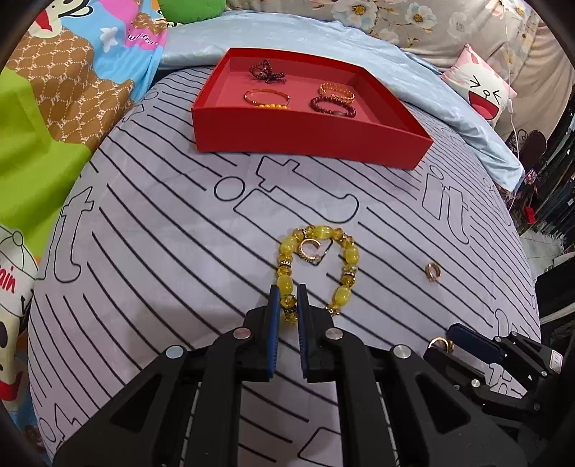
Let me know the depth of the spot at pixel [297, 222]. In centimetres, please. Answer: About 16.7 cm.
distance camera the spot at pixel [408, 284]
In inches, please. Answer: About 6.2 in.
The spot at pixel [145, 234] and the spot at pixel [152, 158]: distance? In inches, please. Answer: About 3.4 in.
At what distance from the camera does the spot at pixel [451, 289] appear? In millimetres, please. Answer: About 161 mm.
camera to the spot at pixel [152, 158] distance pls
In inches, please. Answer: About 6.9 in.
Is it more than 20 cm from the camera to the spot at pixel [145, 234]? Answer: Nope.
